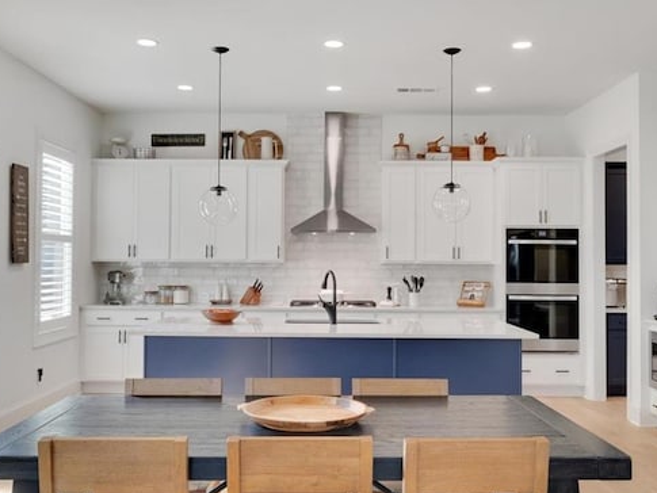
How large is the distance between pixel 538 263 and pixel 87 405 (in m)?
5.05

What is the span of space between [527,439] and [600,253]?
16.8 feet

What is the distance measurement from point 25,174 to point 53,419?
3.43 meters

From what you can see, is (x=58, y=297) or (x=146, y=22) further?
(x=58, y=297)

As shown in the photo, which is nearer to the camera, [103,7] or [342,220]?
[103,7]

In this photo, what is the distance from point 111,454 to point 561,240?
5642 mm

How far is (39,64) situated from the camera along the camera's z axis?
5.32 meters

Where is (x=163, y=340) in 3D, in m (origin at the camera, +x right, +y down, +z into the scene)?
(-1.07, 0.61, 4.34)

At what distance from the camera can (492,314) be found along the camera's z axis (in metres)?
6.66

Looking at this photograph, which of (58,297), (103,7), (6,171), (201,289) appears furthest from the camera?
(201,289)

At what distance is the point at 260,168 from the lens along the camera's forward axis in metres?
6.88

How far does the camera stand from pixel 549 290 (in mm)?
6634

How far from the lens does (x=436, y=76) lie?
5.63 m

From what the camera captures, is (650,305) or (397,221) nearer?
(650,305)

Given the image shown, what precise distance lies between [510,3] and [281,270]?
397cm

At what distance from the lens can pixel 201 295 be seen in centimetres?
717

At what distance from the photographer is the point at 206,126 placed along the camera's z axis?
722cm

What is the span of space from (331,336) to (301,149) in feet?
11.1

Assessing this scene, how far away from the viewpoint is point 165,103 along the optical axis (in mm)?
6763

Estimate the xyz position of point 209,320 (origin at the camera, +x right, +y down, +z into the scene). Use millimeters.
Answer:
(-846, 524, 4742)

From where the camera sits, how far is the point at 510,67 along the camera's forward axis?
17.5 ft

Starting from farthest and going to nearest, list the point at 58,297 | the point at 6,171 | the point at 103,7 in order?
the point at 58,297 > the point at 6,171 > the point at 103,7

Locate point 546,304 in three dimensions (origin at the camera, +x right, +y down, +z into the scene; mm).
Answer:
(2159, 570, 6626)
